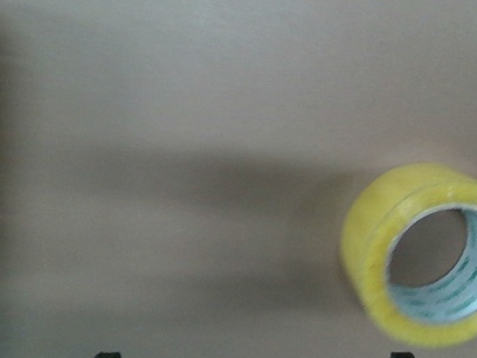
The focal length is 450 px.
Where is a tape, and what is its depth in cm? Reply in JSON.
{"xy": [436, 254], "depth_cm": 32.2}
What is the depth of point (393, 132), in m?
0.293
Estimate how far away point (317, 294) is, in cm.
31.6
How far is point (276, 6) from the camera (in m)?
0.263
